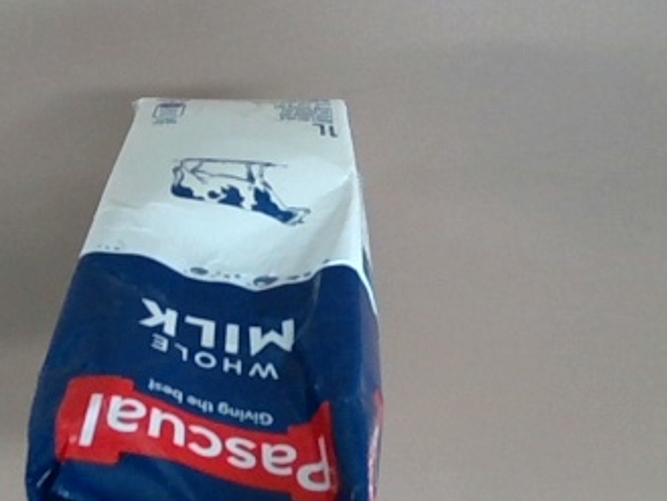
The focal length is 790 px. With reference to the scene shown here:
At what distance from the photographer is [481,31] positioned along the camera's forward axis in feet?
1.37

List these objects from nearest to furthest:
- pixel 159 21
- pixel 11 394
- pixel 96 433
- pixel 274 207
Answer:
pixel 96 433 < pixel 274 207 < pixel 159 21 < pixel 11 394

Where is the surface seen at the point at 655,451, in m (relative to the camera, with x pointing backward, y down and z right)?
(-0.537, 0.134, 0.213)

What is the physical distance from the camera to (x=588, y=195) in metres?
0.46

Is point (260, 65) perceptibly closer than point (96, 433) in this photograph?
No

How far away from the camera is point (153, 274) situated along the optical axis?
0.588ft

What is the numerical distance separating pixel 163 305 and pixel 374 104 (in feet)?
0.92

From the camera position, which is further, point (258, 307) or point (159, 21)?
point (159, 21)

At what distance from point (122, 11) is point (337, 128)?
0.19 m

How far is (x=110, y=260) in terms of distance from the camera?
0.594 ft

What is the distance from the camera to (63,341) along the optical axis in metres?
0.15

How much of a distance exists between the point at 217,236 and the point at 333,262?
0.03 meters

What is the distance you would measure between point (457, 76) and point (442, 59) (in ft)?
0.04

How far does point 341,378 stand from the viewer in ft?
0.50

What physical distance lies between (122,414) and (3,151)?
0.33 meters

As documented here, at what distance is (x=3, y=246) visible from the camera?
44.2 cm

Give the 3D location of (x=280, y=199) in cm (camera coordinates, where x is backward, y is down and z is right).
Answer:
(-21.8, -1.4, -1.5)

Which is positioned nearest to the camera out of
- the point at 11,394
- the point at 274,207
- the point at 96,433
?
the point at 96,433

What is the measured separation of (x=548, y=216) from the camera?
462 millimetres

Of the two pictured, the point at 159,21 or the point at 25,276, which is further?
the point at 25,276

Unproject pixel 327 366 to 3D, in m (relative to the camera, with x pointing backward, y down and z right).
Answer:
(-0.156, 0.023, -0.002)

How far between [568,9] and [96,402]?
355 mm

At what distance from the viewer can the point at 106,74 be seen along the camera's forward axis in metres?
0.41
